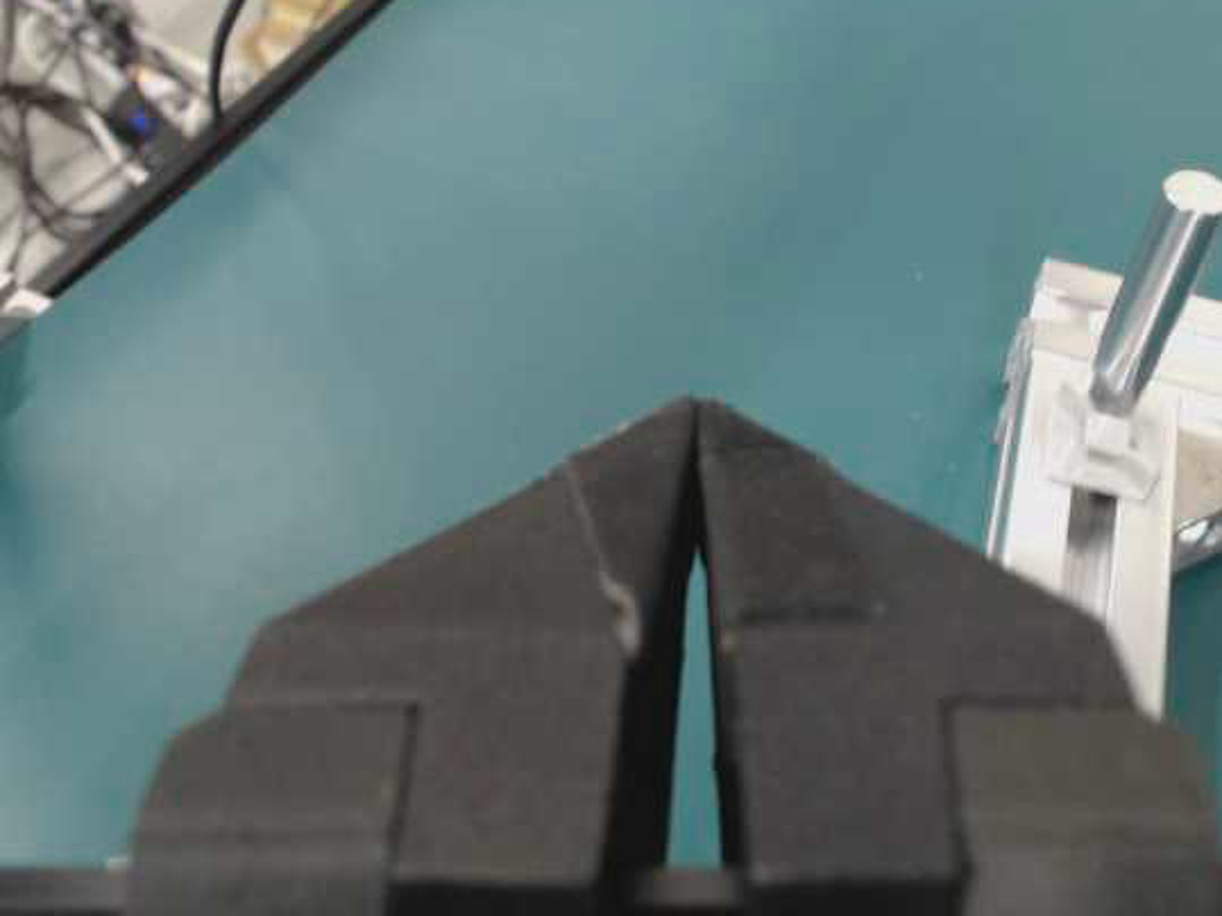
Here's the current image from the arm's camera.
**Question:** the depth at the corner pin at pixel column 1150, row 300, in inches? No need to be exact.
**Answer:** 10 inches

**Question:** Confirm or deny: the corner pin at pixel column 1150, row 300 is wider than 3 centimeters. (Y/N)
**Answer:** N

